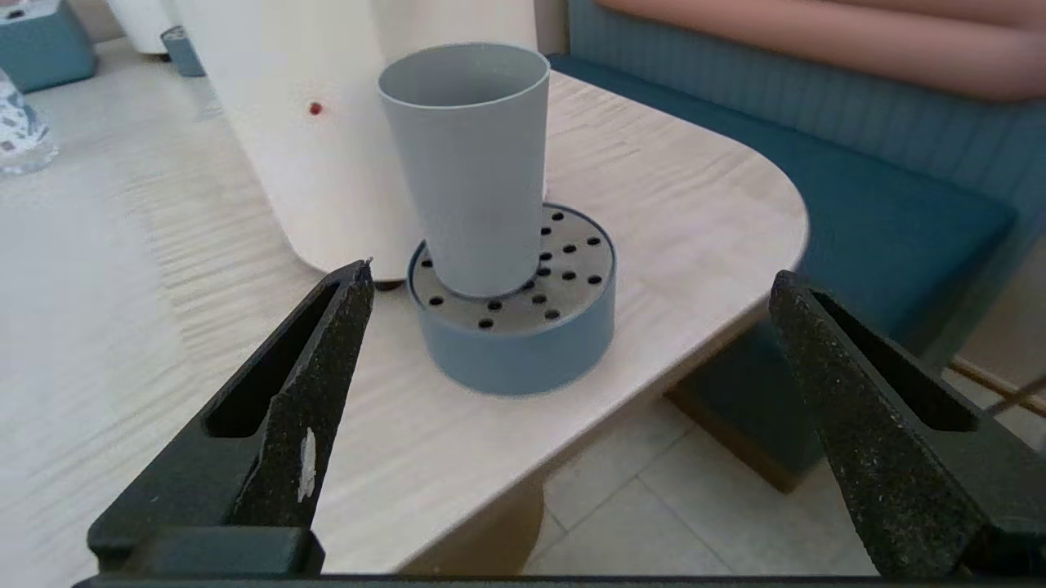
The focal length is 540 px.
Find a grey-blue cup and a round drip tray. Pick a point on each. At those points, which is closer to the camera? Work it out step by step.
Grey-blue cup: pixel (479, 180), depth ≈ 23.7 cm
Round drip tray: pixel (523, 350), depth ≈ 27.5 cm
Compare the depths: 23.7 < 27.5
Closer to the camera: grey-blue cup
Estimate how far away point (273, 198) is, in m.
0.351
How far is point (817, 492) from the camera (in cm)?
95.0
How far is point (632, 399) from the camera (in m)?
0.295
